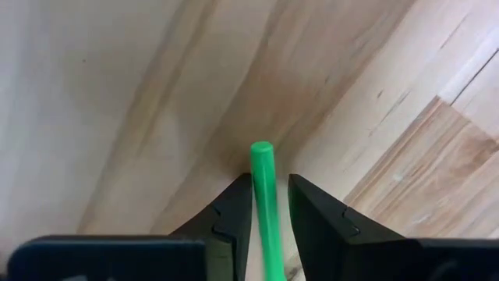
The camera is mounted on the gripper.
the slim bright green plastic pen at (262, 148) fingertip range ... 0.02 meters
